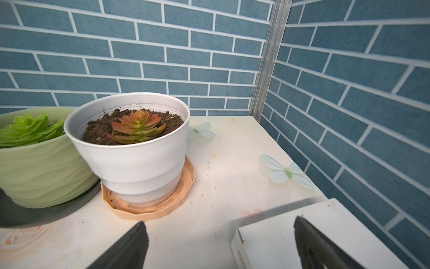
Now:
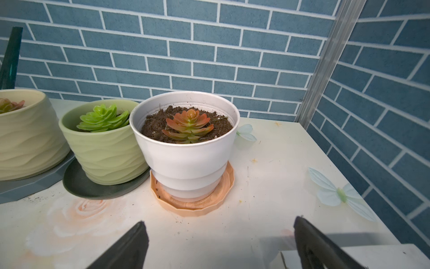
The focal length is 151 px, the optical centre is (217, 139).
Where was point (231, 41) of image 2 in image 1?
[180, 41]
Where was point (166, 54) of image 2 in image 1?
[109, 55]
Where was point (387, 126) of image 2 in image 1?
[314, 111]
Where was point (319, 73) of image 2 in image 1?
[263, 71]
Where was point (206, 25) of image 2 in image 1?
[152, 25]
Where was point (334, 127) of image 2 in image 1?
[279, 116]
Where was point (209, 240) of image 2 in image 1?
[173, 238]
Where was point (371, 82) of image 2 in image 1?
[300, 76]
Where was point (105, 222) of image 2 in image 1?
[46, 250]
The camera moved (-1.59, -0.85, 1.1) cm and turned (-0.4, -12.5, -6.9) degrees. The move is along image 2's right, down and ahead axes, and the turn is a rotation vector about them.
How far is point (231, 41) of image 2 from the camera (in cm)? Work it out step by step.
In image 1: (180, 41)
Lens distortion: small, but non-square pixels can throw off triangulation
Depth ≈ 39.2 cm
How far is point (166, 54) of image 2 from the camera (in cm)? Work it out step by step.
In image 1: (109, 55)
Lens distortion: small, but non-square pixels can throw off triangulation
Depth ≈ 40.5 cm
